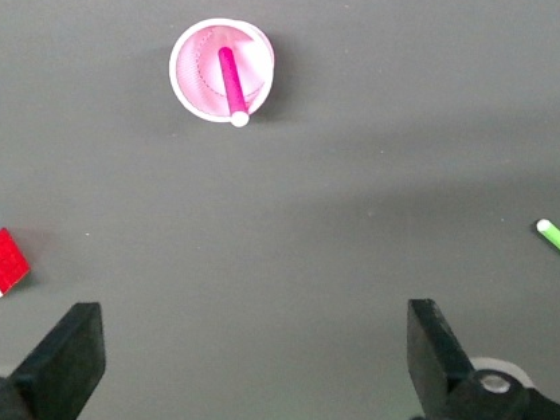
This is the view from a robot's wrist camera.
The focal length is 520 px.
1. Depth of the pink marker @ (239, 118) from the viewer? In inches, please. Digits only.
17.5
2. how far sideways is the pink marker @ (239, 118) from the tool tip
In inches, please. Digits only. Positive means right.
-1.3
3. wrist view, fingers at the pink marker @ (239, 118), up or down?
up
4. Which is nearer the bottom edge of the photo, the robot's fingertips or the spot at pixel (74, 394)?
the spot at pixel (74, 394)
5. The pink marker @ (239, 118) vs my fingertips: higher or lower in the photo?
higher
